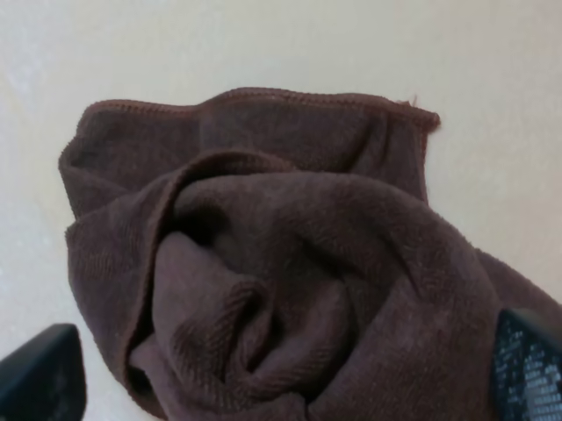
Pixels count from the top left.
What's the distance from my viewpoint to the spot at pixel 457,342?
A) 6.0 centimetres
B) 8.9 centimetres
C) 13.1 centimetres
C
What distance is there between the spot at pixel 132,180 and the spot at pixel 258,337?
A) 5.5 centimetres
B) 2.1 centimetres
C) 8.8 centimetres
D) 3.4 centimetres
C
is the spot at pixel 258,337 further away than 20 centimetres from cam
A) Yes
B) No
B
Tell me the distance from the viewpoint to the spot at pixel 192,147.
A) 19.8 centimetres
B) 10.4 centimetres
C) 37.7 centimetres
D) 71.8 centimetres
A
